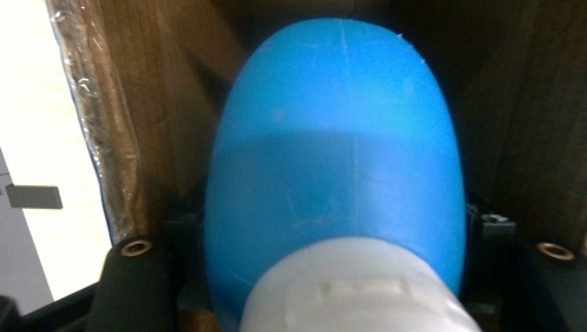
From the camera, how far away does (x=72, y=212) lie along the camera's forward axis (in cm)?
25.5

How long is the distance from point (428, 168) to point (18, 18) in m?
0.277

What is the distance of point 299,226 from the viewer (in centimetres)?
6.3

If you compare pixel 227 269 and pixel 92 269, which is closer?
pixel 227 269

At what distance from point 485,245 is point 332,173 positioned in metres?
0.045

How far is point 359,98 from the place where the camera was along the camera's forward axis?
0.068 m

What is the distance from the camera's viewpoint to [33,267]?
277mm

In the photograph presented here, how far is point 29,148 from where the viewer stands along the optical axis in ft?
0.779

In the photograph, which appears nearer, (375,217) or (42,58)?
(375,217)

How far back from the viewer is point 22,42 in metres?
0.210

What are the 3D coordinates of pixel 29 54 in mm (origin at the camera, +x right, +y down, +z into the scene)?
(-188, -79, 213)

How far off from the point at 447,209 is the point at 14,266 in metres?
0.370

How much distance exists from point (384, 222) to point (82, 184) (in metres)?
0.266

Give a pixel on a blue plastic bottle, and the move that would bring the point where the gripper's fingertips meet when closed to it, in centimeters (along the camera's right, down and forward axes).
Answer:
(339, 151), offset (-0.1, -1.0, -4.8)

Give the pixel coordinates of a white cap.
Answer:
(353, 291)

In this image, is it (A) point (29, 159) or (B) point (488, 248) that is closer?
(B) point (488, 248)

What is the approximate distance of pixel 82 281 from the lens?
28.0cm

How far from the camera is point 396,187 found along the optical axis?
0.065 metres

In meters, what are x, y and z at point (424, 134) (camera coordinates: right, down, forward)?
(0.031, -0.007, 0.070)
